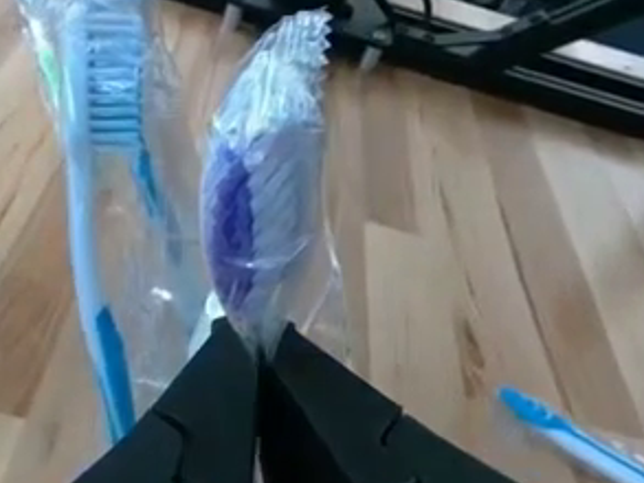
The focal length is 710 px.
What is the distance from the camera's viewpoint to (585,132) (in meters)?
0.59

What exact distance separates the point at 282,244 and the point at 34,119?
12.66 inches

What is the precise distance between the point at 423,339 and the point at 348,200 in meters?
0.10

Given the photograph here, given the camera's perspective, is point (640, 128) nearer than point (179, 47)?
No

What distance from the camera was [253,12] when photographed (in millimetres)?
524

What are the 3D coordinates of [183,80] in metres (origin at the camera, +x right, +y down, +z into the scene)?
(-0.090, -0.104, 0.449)

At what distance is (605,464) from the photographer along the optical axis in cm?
32.0

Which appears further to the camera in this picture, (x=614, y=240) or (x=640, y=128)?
(x=640, y=128)

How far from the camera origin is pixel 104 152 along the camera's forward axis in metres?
0.14

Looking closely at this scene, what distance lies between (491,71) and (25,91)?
35.3 centimetres

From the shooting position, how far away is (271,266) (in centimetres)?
9.1

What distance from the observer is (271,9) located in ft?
1.72

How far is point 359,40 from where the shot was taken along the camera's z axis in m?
0.54

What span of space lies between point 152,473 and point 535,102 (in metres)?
0.57

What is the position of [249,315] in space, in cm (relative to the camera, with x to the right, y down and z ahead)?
(-1.0, 1.0, 9.3)

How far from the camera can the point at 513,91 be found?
583 millimetres

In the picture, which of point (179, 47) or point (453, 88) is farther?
point (453, 88)
